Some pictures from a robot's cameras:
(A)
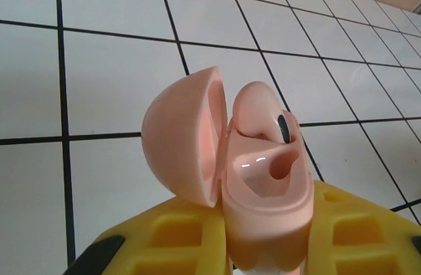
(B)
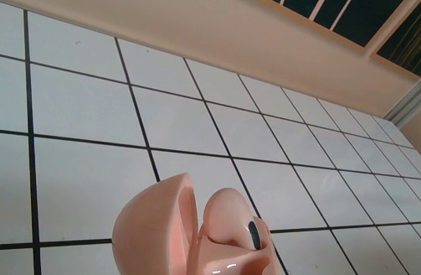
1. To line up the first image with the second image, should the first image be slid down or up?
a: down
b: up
a
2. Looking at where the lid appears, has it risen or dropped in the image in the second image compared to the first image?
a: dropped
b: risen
a
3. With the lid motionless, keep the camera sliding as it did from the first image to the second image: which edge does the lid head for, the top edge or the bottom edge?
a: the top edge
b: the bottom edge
b
